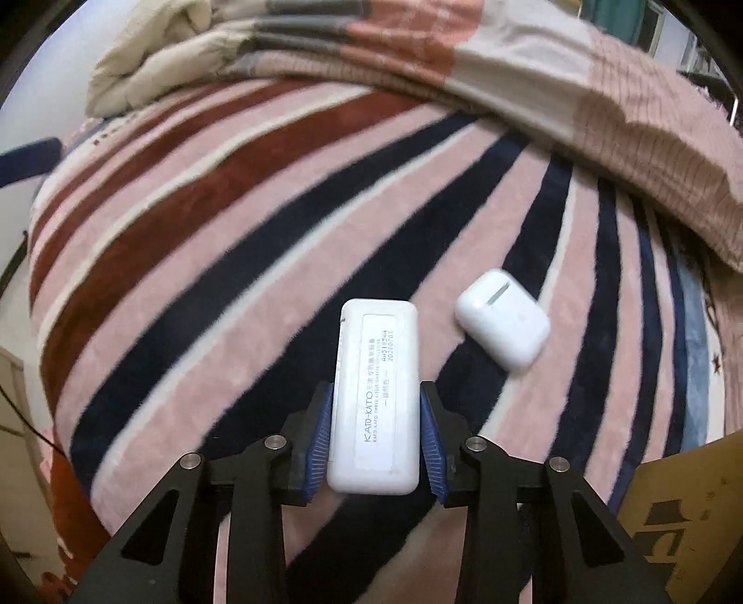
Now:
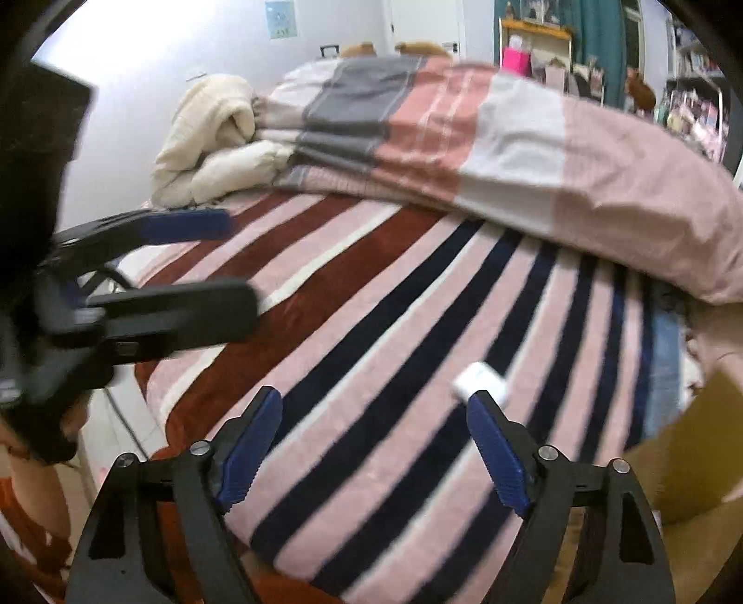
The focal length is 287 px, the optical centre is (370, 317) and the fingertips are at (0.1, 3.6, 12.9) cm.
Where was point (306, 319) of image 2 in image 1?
[214, 200]
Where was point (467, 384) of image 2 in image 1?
[483, 302]
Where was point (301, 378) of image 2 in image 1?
[184, 289]
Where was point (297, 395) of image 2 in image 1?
[174, 317]
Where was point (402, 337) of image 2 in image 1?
[364, 222]
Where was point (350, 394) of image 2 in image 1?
[262, 315]
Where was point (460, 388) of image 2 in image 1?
[472, 308]
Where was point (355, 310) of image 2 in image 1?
[288, 184]
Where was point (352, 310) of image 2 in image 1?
[285, 184]
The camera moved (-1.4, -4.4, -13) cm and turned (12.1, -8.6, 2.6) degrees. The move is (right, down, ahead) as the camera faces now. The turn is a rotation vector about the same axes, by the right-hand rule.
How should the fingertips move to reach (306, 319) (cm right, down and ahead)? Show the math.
Match in image 1: (214, 200)
Lens distortion: too large to triangulate
Depth ≈ 33.2 cm
Right of the camera ≈ -7.6 cm
Down from the camera ≈ 0.3 cm
Offset = (right, down, depth) - fingertips = (-7.6, 0.3, 33.2) - (0.1, 3.6, 12.9) = (-7.7, -3.3, 20.3) cm
Would closing now pinch that exact spot? no
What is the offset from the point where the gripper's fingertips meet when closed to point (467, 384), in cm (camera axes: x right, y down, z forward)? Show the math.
Match in image 1: (483, 302)
Lens distortion: small
Corrected for the turn = (483, 302) rotated by (-12.1, 8.6, -2.6) degrees = (538, 358)
Parallax in x = 538 - 467 = 71 px
Pixels from centre = 538 - 370 = 168 px
Depth = (focal length × move right - pixels from centre × move ahead) / parallax = (287 × (-1.4) - 168 × (-13)) / 71 = (-401.8 - (-2184)) / 71 = 1782.2 / 71 = 25.1 cm
Right of the camera ≈ 9.1 cm
Down from the camera ≈ 6.2 cm
Offset = (right, down, depth) - fingertips = (9.1, 6.2, 25.1) - (0.1, 3.6, 12.9) = (9.0, 2.6, 12.2) cm
Would closing now pinch that exact spot? no
